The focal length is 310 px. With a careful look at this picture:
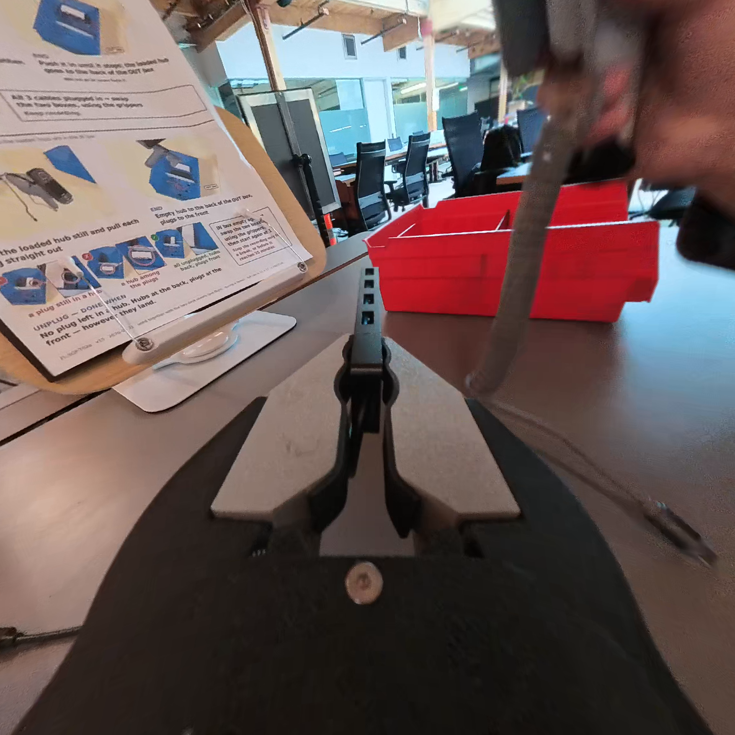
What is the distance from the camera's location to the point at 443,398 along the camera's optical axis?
3.72 inches

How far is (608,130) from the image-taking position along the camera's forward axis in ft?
0.568

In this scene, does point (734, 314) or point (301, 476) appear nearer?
point (301, 476)

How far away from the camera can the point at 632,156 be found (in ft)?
0.611

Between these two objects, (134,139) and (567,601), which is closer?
(567,601)

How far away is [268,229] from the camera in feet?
1.242

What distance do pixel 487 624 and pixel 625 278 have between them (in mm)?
352

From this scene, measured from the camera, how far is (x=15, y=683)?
0.525ft

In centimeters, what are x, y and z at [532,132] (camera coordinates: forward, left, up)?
(270.7, -144.7, 206.2)

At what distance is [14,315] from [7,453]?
200mm

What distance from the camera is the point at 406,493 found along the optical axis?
0.069m

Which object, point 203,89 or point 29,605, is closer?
point 29,605

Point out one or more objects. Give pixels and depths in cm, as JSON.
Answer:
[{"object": "dark table", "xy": [596, 417], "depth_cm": 23.1}, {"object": "black USB hub", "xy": [368, 302], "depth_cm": 15.8}]

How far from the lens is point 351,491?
0.713 feet

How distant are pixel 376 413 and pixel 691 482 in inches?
8.08

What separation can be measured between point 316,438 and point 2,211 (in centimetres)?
34.2

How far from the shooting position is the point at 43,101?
0.887ft

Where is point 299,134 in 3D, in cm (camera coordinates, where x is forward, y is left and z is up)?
(85.5, 18.7, 64.6)
